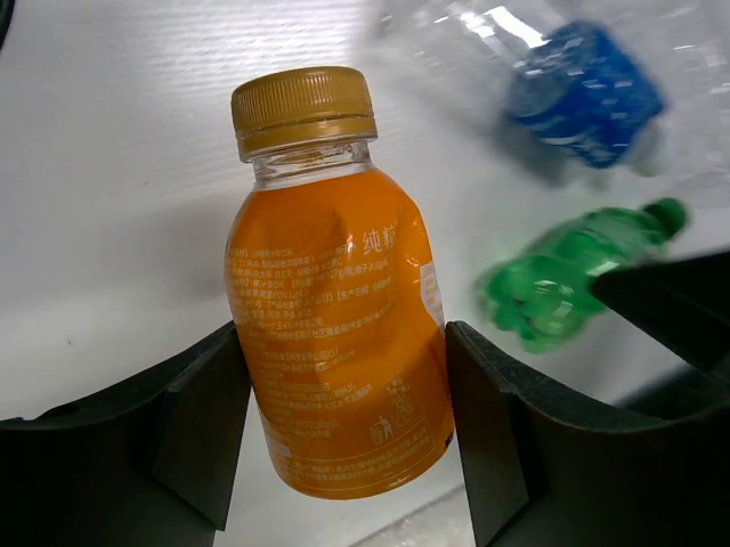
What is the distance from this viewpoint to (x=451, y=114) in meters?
0.276

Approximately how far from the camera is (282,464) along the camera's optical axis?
0.124 m

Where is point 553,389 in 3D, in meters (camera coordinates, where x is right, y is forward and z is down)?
(0.036, 0.087, 0.021)

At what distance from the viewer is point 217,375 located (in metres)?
0.110

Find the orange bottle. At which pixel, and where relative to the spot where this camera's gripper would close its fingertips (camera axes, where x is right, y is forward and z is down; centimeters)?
[331,329], offset (-0.3, -4.3, -0.4)

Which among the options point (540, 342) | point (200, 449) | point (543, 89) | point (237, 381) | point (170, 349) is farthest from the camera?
point (540, 342)

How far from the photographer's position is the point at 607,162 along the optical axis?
279 millimetres

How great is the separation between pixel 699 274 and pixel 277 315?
0.208 meters

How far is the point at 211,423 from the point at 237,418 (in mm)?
21

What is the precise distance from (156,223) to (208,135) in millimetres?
51

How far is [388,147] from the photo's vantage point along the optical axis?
0.263m

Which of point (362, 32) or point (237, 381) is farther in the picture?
point (362, 32)

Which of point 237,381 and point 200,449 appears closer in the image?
point 200,449

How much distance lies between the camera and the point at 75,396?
0.713 feet

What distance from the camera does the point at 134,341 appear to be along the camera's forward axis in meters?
0.224

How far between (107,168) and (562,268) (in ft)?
0.831

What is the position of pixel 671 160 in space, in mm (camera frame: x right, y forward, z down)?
(206, 300, -82)

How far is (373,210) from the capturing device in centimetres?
10.9
